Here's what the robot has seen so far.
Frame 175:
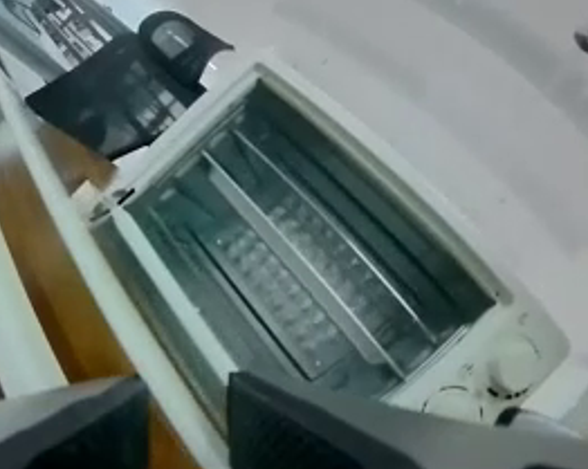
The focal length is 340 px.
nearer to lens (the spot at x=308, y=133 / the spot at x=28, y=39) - the spot at x=308, y=133
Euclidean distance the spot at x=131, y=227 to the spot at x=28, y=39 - 82 cm
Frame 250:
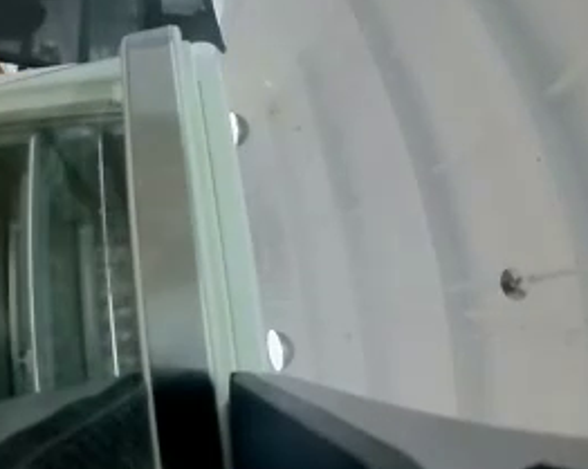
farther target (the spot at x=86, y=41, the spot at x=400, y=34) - the spot at x=400, y=34
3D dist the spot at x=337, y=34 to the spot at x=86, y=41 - 425 cm
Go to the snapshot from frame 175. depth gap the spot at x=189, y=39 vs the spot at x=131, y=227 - 48 cm
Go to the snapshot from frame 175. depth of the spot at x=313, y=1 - 407 cm
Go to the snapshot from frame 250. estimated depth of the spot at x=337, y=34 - 406 cm
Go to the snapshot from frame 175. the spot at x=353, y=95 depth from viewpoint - 532 cm
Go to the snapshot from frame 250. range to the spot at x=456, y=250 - 320 cm
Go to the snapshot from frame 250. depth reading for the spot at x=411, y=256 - 367 cm
